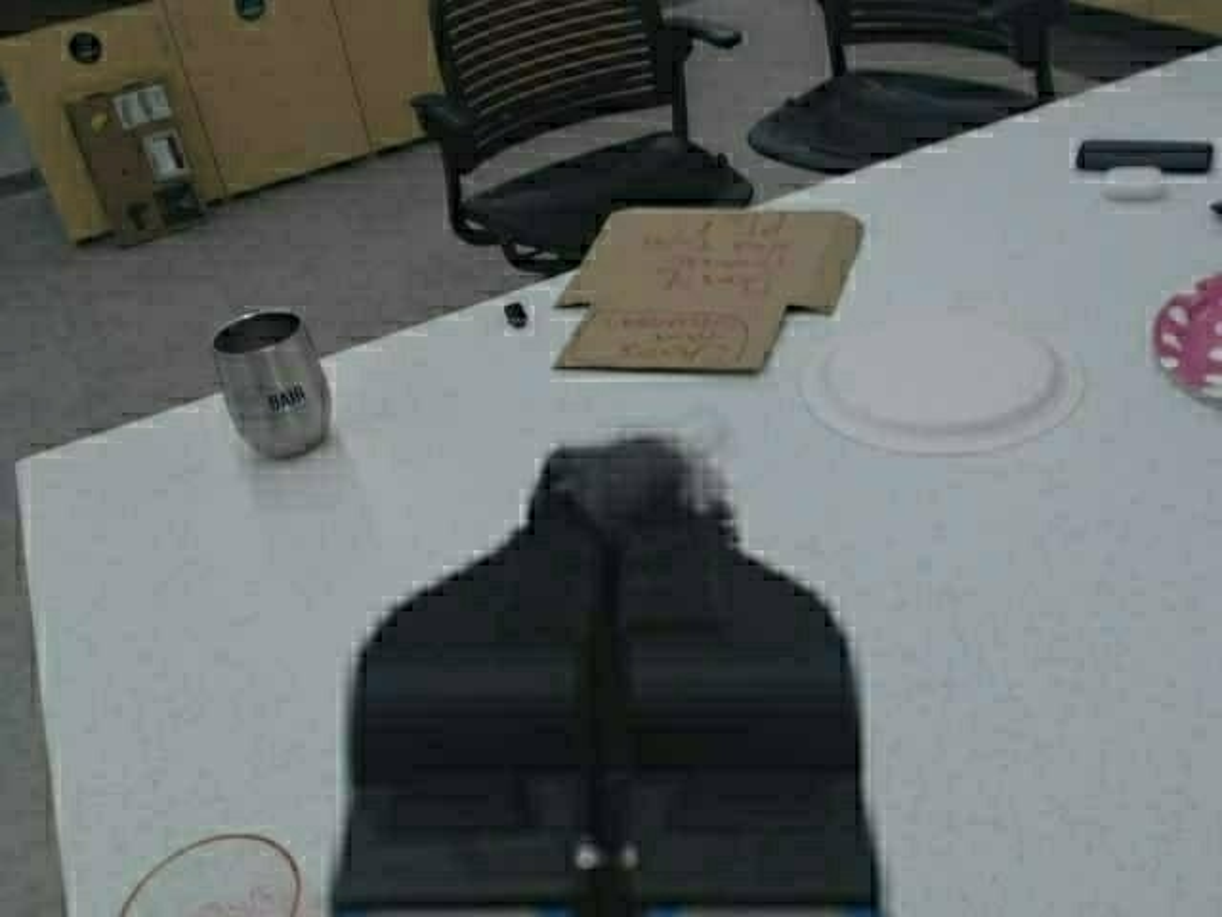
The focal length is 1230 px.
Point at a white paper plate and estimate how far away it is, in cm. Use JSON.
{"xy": [948, 383], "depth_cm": 94.0}
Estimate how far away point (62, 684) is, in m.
0.80
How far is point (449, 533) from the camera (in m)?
0.88
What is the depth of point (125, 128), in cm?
343.6
